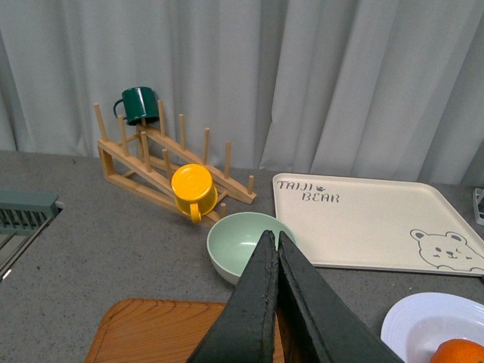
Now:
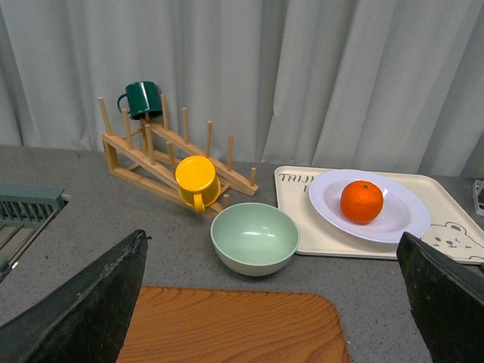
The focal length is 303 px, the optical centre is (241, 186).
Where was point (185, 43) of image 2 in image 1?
[183, 48]
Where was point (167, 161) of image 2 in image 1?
[163, 167]
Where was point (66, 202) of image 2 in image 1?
[60, 209]
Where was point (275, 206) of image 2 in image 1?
[273, 215]
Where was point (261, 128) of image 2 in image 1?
[259, 134]
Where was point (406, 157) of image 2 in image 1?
[406, 165]
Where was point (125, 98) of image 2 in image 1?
[121, 104]
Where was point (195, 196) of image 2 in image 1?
[191, 205]
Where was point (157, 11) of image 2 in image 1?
[154, 16]
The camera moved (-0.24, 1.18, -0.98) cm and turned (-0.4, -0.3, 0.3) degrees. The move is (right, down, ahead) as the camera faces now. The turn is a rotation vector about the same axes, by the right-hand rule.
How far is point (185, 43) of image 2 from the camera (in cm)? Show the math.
Same point in image 1: (183, 48)
Lens distortion: small
Without the rotation = (183, 48) rotated by (0.4, 0.3, -0.3) degrees = (184, 46)
Parallax in y = 46 - 43 = 3 px, too small to triangulate
Depth by eye ≈ 62.9 cm
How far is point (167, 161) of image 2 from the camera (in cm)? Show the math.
Same point in image 1: (163, 167)
Lens distortion: small
Without the rotation = (163, 167) rotated by (0.4, 0.3, -0.3) degrees = (165, 165)
Parallax in y = 165 - 161 = 4 px, too small to triangulate
Depth by eye ≈ 71.7 cm
